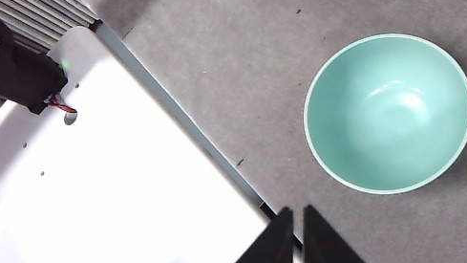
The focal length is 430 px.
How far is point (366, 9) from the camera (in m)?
0.399
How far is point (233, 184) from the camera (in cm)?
39.8
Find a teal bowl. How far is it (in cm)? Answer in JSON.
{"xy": [390, 113], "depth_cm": 36.1}
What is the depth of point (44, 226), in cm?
46.1
